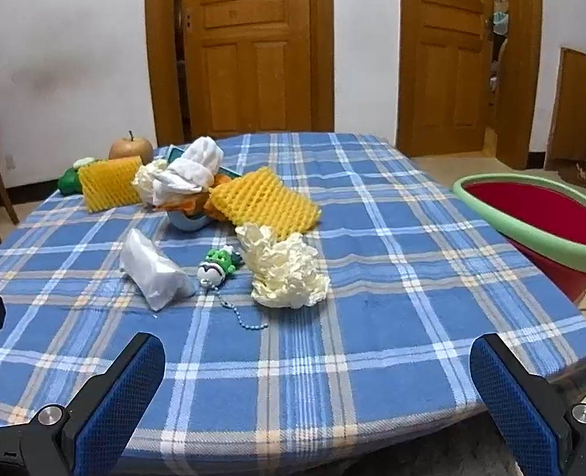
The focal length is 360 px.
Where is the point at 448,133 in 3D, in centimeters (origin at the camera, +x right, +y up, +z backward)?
(104.2, 70.7, -224.4)

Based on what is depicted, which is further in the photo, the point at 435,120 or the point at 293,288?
the point at 435,120

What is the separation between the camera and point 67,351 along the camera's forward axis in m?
0.207

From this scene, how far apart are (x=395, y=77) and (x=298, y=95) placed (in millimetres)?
564

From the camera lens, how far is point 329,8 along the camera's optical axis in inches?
61.70

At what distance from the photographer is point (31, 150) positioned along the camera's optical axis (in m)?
1.785

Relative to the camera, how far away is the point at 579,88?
1.737 m

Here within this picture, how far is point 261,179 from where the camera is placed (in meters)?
0.351

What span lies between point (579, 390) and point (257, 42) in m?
2.133

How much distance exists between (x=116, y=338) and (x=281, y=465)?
0.137 meters

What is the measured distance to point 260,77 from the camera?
6.482 feet

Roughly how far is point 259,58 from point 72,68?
1.085 meters

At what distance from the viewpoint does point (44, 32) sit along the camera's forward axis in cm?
144.5

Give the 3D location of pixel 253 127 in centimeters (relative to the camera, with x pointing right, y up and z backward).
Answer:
(-24.3, 66.3, -213.3)

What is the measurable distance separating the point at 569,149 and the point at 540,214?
223.2cm

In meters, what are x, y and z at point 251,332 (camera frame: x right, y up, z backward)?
(-0.027, -0.061, -0.228)

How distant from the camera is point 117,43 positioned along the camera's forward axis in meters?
1.554

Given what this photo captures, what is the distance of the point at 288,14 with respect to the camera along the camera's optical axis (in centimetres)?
176.5

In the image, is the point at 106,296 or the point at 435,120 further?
the point at 435,120

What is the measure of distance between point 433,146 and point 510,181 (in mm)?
1936

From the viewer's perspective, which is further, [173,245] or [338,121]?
[338,121]

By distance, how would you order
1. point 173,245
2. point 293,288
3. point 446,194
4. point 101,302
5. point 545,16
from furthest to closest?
point 545,16
point 446,194
point 173,245
point 101,302
point 293,288

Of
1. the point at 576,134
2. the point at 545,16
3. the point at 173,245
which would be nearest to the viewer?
the point at 173,245
